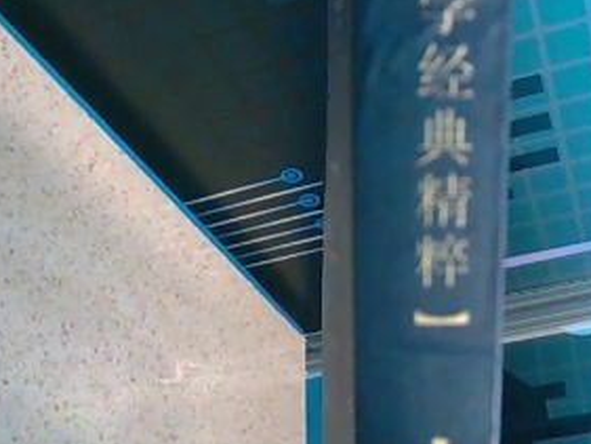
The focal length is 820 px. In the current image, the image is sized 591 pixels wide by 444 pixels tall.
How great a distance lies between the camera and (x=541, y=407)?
0.796m

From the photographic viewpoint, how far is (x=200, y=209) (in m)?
0.721

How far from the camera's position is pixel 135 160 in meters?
0.635

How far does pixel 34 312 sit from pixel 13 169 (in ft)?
0.274

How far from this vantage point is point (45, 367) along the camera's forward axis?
47.6 centimetres

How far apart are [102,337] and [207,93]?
7.45 inches

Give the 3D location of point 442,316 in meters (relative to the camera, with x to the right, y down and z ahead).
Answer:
(0.009, 0.006, 0.050)

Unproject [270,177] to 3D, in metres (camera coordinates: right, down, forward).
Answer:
(-0.018, -0.035, 0.686)

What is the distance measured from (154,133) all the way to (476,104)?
1.998 feet

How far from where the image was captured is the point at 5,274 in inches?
18.32

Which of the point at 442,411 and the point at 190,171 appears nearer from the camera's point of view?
the point at 442,411

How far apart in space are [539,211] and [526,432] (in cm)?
23.1

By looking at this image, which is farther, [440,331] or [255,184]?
[255,184]

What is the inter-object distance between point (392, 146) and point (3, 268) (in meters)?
0.447

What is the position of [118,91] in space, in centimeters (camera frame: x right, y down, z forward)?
(-12.1, -9.0, 60.8)

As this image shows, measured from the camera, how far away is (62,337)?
497mm

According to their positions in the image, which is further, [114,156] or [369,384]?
[114,156]

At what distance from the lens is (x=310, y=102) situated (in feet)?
2.015

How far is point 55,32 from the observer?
1.849 feet

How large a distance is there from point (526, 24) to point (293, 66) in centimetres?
16.2

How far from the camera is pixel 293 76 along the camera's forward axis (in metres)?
0.593
